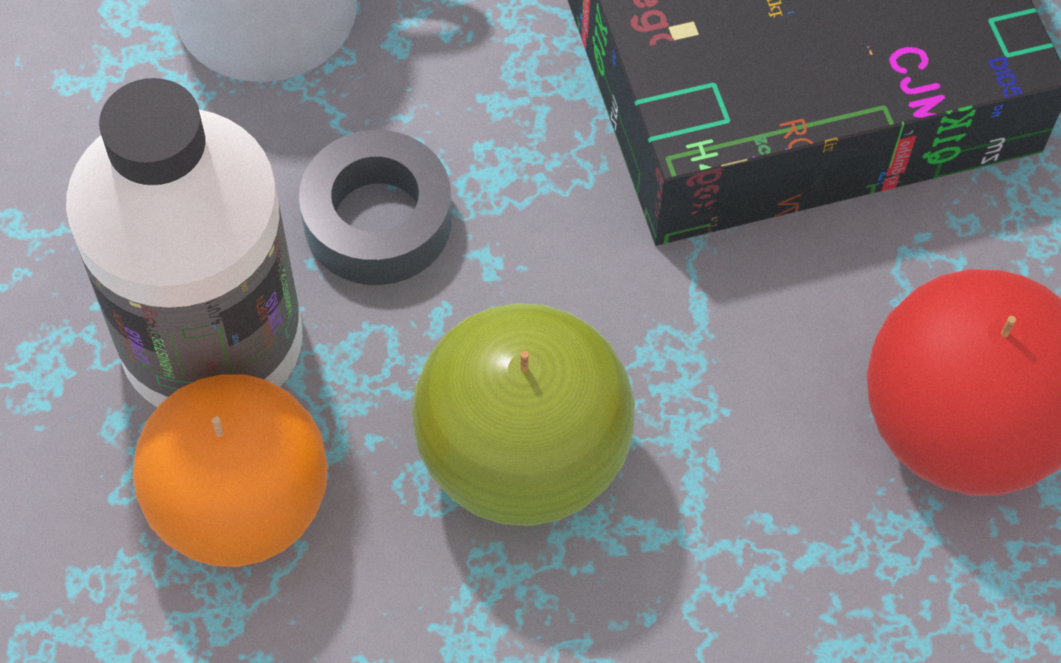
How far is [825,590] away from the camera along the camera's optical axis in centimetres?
68.8

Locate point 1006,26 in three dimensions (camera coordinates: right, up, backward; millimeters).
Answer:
(174, 111, -739)

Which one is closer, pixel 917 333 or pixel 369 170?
pixel 917 333

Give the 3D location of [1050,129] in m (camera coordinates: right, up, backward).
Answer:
(0.194, 0.075, -0.755)

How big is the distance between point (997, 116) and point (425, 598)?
0.885 ft

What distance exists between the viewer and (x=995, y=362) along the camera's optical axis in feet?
2.134

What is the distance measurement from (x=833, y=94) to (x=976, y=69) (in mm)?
54

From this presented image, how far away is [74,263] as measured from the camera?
74.3 centimetres

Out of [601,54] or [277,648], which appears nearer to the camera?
[277,648]

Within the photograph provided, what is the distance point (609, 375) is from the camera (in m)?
0.660

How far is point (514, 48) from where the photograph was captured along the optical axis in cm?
78.9

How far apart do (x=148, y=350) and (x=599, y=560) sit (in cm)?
16.8

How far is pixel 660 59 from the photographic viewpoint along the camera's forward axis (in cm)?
73.1

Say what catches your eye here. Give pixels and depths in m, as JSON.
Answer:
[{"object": "bottle", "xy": [184, 243], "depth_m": 0.622}]

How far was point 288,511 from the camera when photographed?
654 millimetres

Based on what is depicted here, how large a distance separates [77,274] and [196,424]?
0.120 m

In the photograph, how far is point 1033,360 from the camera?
651 mm
